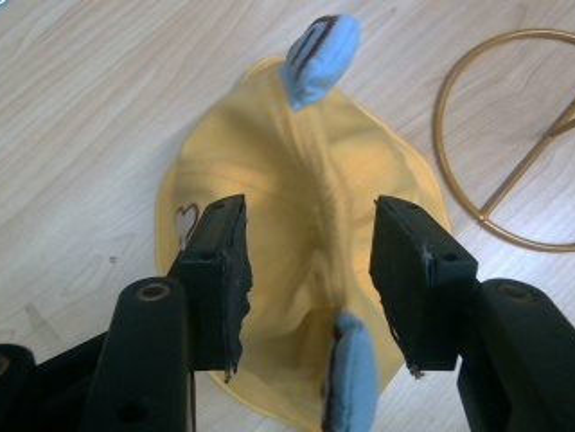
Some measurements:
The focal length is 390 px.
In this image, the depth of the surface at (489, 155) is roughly 275 mm.
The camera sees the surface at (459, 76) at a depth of 282 mm.
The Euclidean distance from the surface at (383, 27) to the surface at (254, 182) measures 188 mm.
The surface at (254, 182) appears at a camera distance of 170 mm.
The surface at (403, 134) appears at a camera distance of 275 mm.
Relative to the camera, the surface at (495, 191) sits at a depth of 272 mm.
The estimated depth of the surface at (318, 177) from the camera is 137 mm.
